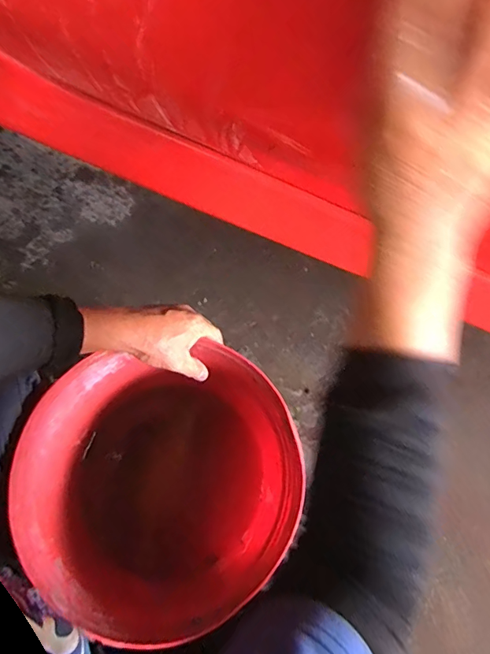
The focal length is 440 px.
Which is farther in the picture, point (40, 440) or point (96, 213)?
point (96, 213)

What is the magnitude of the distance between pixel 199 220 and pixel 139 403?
43.3cm

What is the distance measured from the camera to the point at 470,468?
2.869 feet

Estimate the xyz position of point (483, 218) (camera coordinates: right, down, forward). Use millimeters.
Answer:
(134, -61, 241)

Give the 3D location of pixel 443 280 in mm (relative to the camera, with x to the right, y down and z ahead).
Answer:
(116, -27, 253)

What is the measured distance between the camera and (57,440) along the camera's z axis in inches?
21.47

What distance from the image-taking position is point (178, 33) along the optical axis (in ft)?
0.937

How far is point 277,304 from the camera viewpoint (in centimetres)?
92.4

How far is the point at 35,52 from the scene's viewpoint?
1.218 ft

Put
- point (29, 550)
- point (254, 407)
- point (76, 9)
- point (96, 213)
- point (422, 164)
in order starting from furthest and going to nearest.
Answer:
1. point (96, 213)
2. point (254, 407)
3. point (29, 550)
4. point (76, 9)
5. point (422, 164)

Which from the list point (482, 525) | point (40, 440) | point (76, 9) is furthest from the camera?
point (482, 525)

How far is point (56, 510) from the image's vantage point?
0.545 meters

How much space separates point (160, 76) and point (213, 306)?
2.053 ft

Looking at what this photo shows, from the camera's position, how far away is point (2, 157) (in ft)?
3.136

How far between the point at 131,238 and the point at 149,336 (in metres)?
0.535

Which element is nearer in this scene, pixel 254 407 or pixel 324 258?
pixel 324 258

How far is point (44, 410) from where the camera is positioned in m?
0.489

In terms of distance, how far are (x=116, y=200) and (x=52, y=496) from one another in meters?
0.652

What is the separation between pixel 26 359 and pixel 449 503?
802 millimetres

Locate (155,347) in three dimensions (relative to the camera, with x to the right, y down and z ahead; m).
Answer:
(-0.097, 0.022, 0.481)

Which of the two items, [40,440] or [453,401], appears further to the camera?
[453,401]

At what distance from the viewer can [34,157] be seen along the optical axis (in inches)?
38.27

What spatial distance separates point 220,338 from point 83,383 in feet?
0.566
